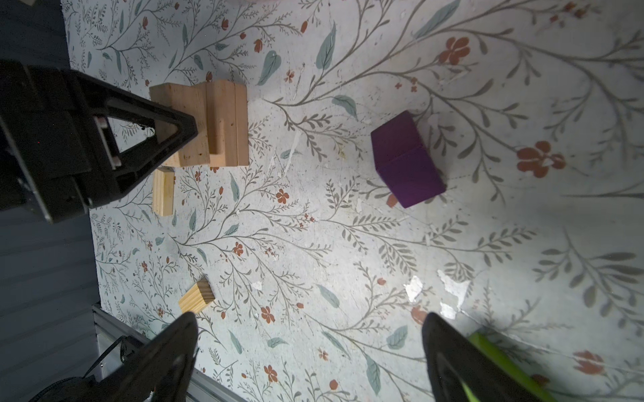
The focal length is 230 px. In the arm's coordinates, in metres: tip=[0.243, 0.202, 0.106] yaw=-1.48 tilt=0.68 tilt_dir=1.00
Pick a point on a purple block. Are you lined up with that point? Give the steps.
Purple block: at (406, 168)
Going straight down, the gripper lands at: (374, 257)
Error right in the picture ≈ 0.025 m
Error up in the picture ≈ 0.063 m
Picture right, in the arm's axes = (cos(yaw), sin(yaw)) = (cos(-1.48), sin(-1.48)) = (0.091, -0.996)
Picture up, in the arm's axes = (-sin(yaw), cos(yaw)) = (0.996, 0.091)
Move = error right × picture right + error up × picture up = 0.025 × (0.091, -0.996) + 0.063 × (0.996, 0.091) = (0.065, -0.019) m
New position = tip + move = (0.243, 0.202) + (0.065, -0.019) = (0.308, 0.183) m
Length of the move = √(0.065² + (-0.019)²) = 0.068 m
Lined up (within 0.02 m)? 0.068 ≥ 0.02, so no
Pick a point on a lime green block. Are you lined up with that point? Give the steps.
Lime green block: at (540, 391)
Going straight down, the gripper lands at: (374, 257)
Error right in the picture ≈ 0.096 m
Error up in the picture ≈ -0.058 m
Picture right, in the arm's axes = (cos(yaw), sin(yaw)) = (cos(-1.48), sin(-1.48)) = (0.091, -0.996)
Picture up, in the arm's axes = (-sin(yaw), cos(yaw)) = (0.996, 0.091)
Move = error right × picture right + error up × picture up = 0.096 × (0.091, -0.996) + (-0.058) × (0.996, 0.091) = (-0.049, -0.101) m
New position = tip + move = (0.243, 0.202) + (-0.049, -0.101) = (0.194, 0.101) m
Length of the move = √((-0.049)² + (-0.101)²) = 0.112 m
Lined up (within 0.02 m)? 0.112 ≥ 0.02, so no
